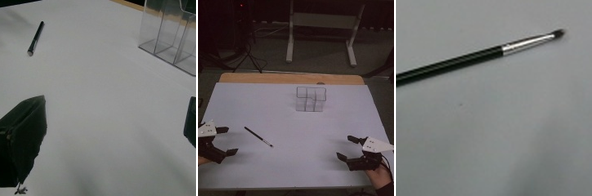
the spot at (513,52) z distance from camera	23.6 cm
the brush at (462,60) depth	22.7 cm
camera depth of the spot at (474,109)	21.1 cm
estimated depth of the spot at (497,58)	23.3 cm
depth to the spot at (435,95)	21.5 cm
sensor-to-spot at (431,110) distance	20.8 cm
